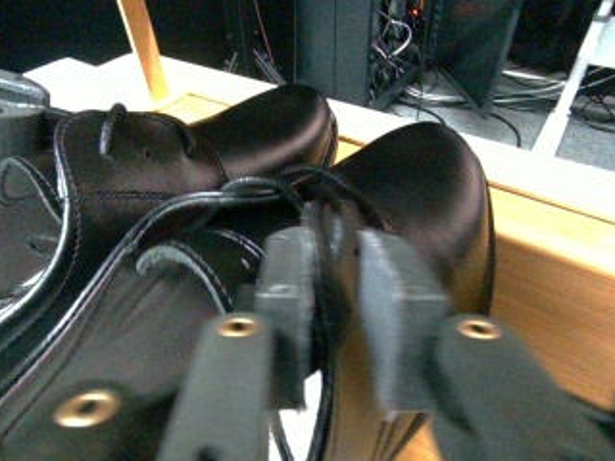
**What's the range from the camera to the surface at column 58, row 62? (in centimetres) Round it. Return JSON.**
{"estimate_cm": 48}

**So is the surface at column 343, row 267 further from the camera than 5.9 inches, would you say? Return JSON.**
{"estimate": false}

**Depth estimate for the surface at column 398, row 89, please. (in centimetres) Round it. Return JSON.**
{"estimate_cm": 167}

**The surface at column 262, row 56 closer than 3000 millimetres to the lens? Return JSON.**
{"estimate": true}

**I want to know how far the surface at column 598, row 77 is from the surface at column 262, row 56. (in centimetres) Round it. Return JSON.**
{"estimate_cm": 170}

